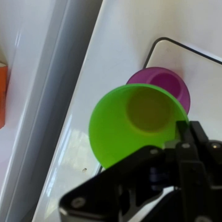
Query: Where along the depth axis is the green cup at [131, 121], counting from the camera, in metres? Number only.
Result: 0.237
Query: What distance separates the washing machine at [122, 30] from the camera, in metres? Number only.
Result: 0.315
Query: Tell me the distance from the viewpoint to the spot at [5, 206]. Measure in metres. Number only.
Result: 0.511
